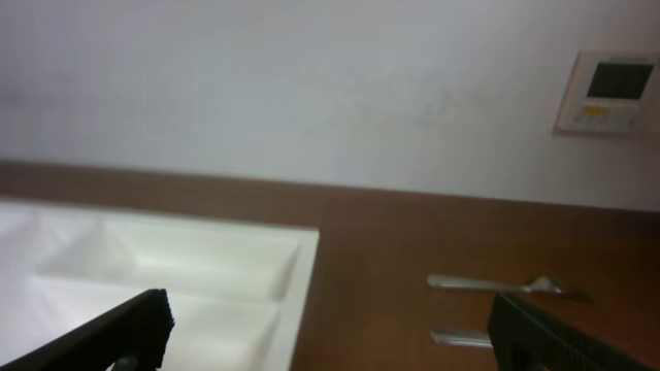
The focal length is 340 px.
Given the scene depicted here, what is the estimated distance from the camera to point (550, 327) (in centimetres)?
7.1

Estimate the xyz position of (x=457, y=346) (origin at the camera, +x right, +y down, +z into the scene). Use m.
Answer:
(0.124, 0.155, 0.317)

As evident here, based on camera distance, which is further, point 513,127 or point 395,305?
point 513,127

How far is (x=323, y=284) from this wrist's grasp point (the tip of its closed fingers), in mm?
301

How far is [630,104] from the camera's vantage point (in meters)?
0.522

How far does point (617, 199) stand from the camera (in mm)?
587

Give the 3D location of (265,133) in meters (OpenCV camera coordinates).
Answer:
(-0.110, -0.091, 0.602)

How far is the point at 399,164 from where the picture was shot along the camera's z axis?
601 mm

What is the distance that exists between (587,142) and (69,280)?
735 mm

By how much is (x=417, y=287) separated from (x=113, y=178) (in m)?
0.559

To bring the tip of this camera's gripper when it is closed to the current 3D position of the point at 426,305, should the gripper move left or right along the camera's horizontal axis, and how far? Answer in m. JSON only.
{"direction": "right", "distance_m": 0.109}

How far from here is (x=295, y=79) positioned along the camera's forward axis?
56.1 cm

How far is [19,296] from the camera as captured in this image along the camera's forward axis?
31.0cm

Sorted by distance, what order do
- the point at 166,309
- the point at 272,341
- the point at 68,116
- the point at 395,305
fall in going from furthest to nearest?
the point at 68,116, the point at 395,305, the point at 272,341, the point at 166,309

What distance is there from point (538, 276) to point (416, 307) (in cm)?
18.0

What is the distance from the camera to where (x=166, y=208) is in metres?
0.523

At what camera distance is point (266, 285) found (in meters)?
0.376

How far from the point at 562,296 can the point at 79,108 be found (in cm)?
81.9

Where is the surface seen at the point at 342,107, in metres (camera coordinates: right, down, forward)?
(0.027, -0.131, 0.571)

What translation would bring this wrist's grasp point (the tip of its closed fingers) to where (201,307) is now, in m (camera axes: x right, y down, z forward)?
(-0.110, 0.074, 0.198)

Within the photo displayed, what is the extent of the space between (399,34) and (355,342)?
1.455 ft

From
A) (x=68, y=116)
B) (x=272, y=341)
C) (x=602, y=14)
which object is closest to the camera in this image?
(x=272, y=341)

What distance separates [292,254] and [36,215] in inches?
12.43

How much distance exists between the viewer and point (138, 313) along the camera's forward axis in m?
0.080

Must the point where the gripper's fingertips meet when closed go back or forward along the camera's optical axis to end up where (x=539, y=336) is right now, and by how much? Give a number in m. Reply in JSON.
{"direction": "back", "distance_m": 0.022}

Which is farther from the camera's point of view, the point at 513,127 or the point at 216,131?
the point at 216,131

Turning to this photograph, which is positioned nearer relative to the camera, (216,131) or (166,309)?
(166,309)
